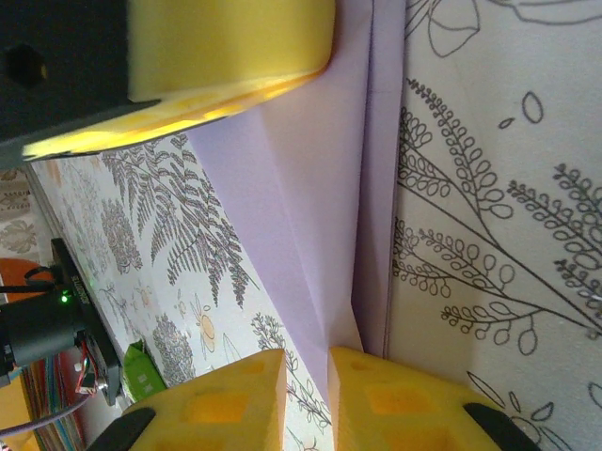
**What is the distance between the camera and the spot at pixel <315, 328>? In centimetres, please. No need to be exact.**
10 cm

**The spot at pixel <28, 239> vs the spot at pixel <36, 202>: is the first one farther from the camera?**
Yes

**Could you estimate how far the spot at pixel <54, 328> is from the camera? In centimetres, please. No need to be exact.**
35 cm

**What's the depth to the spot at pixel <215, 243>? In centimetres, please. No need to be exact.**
14 cm

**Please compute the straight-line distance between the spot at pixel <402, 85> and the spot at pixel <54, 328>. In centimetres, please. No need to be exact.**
40 cm

